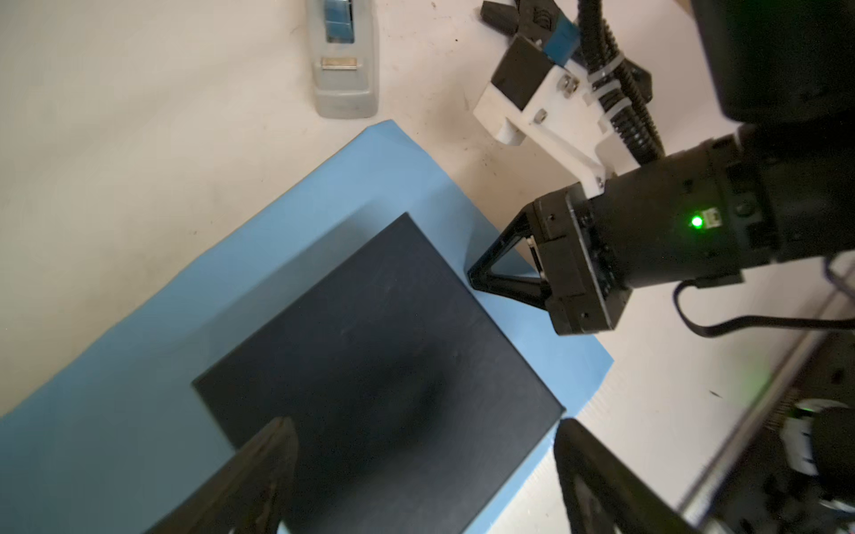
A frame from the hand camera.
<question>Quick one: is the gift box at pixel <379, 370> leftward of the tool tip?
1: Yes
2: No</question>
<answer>1</answer>
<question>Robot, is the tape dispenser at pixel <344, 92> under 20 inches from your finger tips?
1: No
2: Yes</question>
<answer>2</answer>
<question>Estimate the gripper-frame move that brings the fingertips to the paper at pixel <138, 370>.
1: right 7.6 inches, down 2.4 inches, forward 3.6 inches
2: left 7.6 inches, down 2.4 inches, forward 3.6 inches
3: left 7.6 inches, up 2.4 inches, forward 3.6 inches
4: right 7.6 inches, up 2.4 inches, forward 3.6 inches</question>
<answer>2</answer>
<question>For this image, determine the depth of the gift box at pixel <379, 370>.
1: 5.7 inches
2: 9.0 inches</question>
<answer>1</answer>
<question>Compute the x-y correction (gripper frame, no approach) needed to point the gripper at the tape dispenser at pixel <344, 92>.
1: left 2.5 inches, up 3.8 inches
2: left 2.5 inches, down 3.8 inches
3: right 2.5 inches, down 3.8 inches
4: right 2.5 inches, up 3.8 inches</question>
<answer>1</answer>
